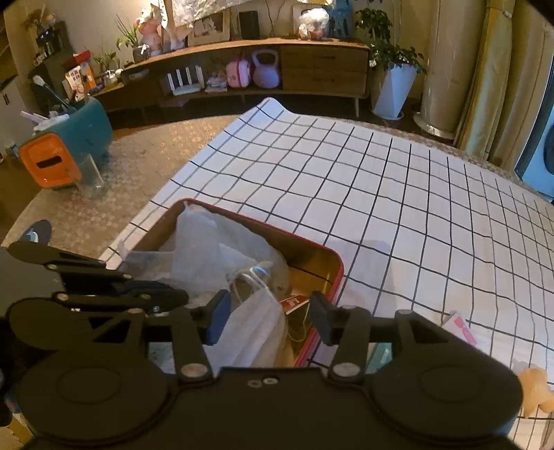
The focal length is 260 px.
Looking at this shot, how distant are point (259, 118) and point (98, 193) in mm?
339

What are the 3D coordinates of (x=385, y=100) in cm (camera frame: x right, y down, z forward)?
(69.1, -82.8, 131.3)

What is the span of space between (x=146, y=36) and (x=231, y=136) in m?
1.74

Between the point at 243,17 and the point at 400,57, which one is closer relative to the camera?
the point at 400,57

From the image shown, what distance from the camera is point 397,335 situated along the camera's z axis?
73 millimetres

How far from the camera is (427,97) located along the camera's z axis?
1212 millimetres

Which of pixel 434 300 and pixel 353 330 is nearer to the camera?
pixel 353 330

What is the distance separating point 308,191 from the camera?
339 millimetres

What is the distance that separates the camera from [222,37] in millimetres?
1332

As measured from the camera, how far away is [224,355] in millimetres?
160

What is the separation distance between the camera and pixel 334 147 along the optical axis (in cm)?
40.3

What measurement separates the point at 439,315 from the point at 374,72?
148.4 cm

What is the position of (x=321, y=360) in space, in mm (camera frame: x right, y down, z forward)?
(43, 110, 204)

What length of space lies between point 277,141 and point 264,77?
1.21 m

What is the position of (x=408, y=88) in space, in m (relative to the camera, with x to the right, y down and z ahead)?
(0.836, -0.907, 1.234)

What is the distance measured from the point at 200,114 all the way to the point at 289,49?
30.00 inches

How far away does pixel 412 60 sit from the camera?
105.7 cm

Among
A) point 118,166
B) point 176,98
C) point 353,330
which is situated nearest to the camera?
point 353,330

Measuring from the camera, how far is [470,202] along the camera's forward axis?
0.31 meters

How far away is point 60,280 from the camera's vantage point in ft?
0.39

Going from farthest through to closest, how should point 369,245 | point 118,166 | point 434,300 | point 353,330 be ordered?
point 118,166 → point 369,245 → point 434,300 → point 353,330

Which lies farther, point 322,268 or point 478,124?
point 478,124

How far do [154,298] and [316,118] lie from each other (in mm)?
451
